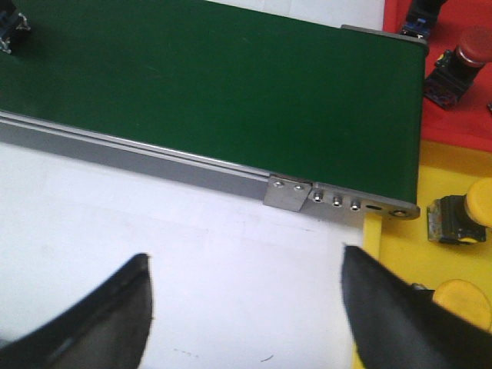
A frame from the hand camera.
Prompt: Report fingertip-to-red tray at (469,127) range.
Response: approx. 353 millimeters

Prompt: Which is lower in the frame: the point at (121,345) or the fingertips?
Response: the point at (121,345)

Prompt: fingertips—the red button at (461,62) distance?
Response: approx. 320 millimeters

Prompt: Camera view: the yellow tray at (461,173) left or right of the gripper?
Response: right

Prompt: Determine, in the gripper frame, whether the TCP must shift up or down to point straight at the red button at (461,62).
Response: up

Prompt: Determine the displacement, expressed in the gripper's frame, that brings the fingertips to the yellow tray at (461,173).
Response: right by 202 millimeters; down by 54 millimeters; forward by 243 millimeters

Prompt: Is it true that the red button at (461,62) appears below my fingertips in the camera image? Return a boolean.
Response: false

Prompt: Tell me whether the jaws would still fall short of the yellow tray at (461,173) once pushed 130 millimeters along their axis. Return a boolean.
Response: true

